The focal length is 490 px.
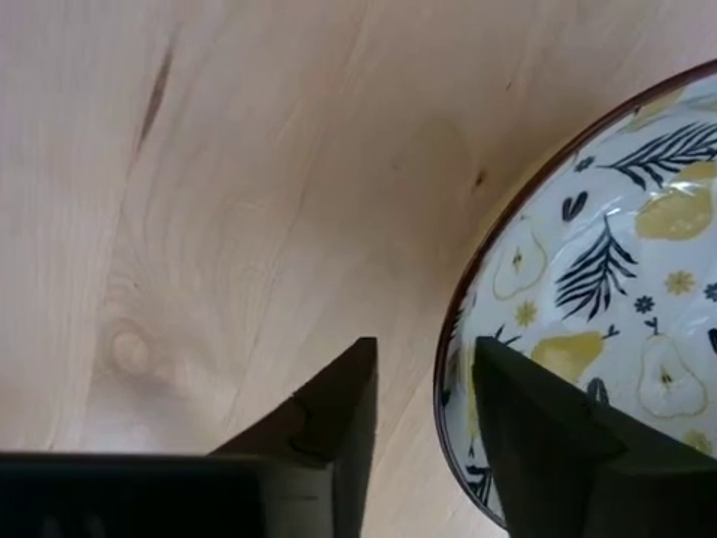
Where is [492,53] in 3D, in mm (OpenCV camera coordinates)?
(34, -55, 123)

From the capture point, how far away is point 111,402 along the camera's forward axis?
155mm

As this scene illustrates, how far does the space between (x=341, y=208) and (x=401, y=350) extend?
51mm

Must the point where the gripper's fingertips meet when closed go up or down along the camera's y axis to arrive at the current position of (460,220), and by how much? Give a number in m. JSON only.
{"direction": "up", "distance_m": 0.034}

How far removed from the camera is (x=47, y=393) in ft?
0.498

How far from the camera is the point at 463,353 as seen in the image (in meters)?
0.099

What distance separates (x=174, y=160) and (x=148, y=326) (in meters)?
0.051

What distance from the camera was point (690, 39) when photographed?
0.409 ft

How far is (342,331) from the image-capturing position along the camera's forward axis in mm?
151

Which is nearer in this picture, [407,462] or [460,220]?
[460,220]

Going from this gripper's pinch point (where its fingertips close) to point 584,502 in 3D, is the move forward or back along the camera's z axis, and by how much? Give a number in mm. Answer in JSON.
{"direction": "back", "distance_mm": 53}

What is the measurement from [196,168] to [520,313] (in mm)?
96

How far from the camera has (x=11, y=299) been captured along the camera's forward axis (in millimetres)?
139

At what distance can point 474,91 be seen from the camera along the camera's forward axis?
0.414 feet

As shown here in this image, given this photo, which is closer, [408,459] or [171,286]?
[171,286]

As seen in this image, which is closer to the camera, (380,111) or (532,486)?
(532,486)

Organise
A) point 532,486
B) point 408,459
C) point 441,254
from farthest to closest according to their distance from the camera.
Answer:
1. point 408,459
2. point 441,254
3. point 532,486

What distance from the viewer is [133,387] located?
0.503 ft

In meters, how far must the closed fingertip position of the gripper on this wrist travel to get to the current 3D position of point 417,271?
0.041

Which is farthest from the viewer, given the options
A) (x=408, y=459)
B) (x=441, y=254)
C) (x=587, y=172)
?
(x=408, y=459)

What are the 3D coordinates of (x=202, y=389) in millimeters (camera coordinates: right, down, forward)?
(-50, 39, 155)

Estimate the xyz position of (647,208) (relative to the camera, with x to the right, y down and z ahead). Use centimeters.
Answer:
(7.7, -1.6, 12.7)

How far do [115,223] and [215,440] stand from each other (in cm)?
7.9

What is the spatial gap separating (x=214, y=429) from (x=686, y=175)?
15.9 centimetres

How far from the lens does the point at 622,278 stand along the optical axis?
13.6 centimetres

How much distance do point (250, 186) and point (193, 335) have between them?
0.165 ft

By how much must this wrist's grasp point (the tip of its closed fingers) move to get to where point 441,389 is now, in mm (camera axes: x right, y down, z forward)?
(5, 3, -15)
